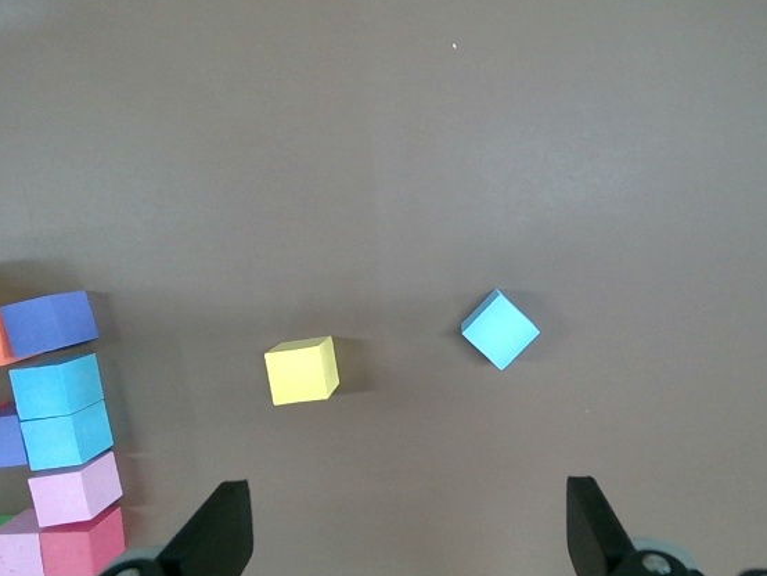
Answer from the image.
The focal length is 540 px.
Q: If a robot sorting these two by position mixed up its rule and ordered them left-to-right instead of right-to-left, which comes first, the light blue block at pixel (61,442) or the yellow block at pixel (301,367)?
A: the light blue block
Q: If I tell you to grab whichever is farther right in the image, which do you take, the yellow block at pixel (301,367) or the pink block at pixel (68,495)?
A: the yellow block
